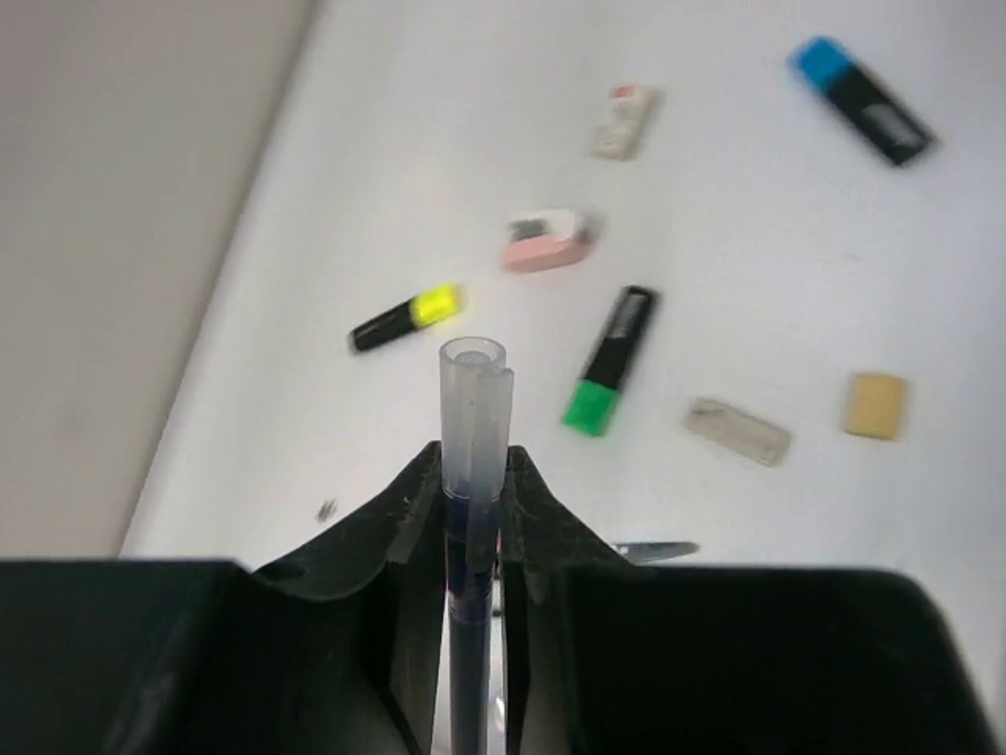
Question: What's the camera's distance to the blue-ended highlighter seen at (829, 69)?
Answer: 37.8 cm.

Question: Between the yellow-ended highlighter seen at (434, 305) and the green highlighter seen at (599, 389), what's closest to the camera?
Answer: The green highlighter.

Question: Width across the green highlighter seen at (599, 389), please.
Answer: 2.5 cm.

